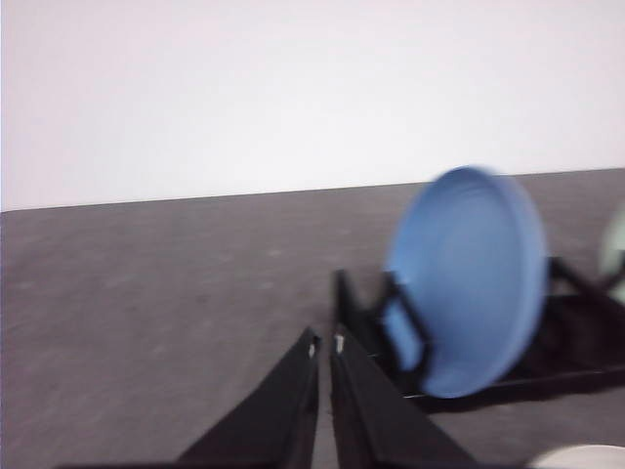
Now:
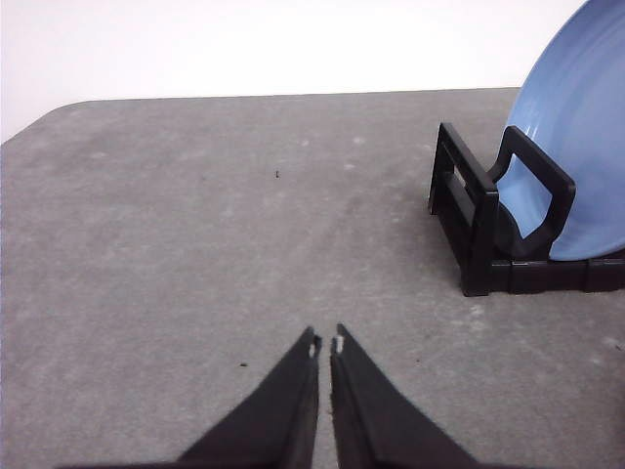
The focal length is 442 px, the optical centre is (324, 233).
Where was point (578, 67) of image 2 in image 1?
[438, 223]
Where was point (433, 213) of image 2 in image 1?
hidden
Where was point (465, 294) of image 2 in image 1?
hidden
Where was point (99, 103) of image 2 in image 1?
[18, 213]
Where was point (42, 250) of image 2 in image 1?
out of view
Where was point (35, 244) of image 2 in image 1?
out of view
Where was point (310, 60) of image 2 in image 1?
[227, 167]
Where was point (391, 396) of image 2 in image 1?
on the gripper
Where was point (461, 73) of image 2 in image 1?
[361, 174]
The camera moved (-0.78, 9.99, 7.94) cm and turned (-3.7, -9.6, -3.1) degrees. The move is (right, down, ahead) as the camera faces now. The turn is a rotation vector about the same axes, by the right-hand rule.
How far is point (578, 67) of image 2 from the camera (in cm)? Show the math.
In image 1: (438, 223)
Lens distortion: small
With the camera's turn undone = (438, 223) rotated by (3.7, 9.6, 3.1) degrees = (523, 202)
Parallax in y = 202 − 67 = 135 px
Pixels from centre = 202 − 233 = -31 px
Depth = (focal length × move down − pixels from centre × move ahead) ÷ parallax = (442 × 9.99 − (-31) × 7.94) ÷ 135 = (4415.58 − (-246.14)) ÷ 135 = 4661.72 ÷ 135 = 34.5 cm
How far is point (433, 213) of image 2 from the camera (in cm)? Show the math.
In image 1: hidden, so can't triangulate
Estimated depth ≈ 39.1 cm
